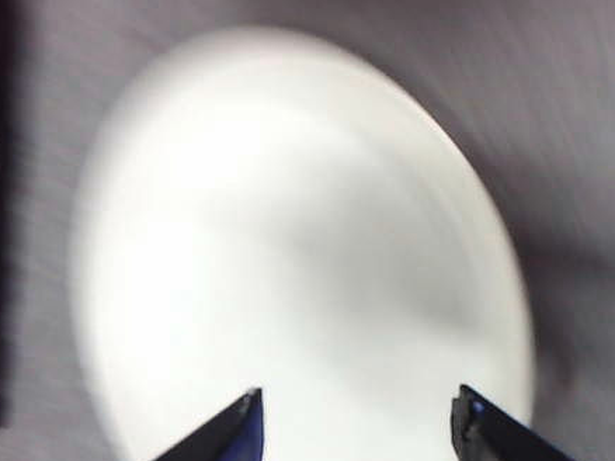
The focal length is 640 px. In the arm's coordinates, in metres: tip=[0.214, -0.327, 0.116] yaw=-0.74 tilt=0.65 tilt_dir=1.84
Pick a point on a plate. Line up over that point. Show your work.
Plate: at (288, 235)
Going straight down, the gripper lands at: (521, 367)
Error right in the image ≈ -0.091 m
Error up in the image ≈ 0.043 m
Image right, in the arm's axes = (cos(yaw), sin(yaw)) = (cos(-0.74), sin(-0.74)) = (0.738, -0.674)
Image up, in the arm's axes = (-sin(yaw), cos(yaw)) = (0.674, 0.738)
Move = error right × image right + error up × image up = -0.091 × (0.738, -0.674) + 0.043 × (0.674, 0.738) = (-0.038, 0.093) m
Goal = tip + move = (0.214, -0.327) + (-0.038, 0.093) = (0.176, -0.234) m
Length of the move = √((-0.038)² + 0.093²) = 0.100 m
Already lined up (within 0.02 m)? 0.100 ≥ 0.02, so no
